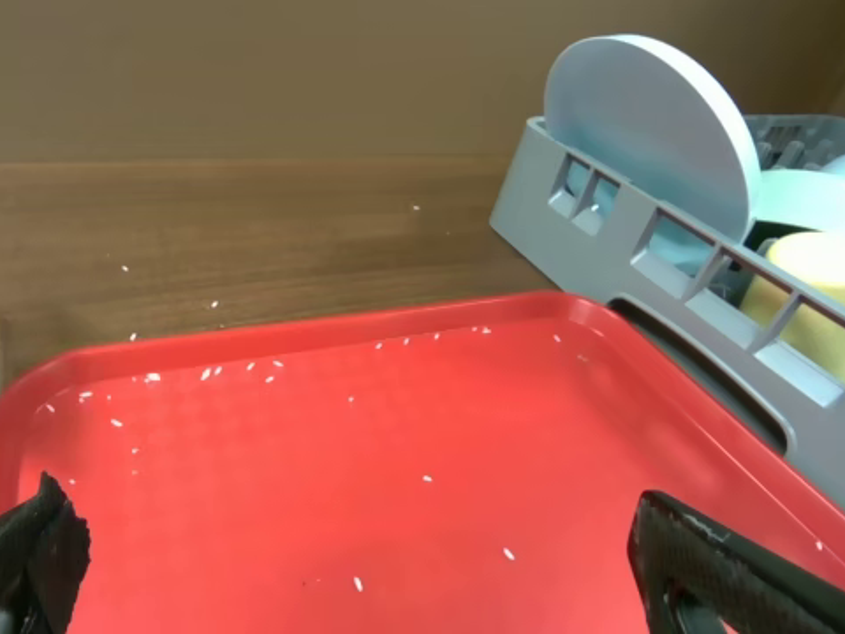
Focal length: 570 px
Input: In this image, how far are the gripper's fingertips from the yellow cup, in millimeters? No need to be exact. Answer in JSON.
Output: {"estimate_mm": 375}
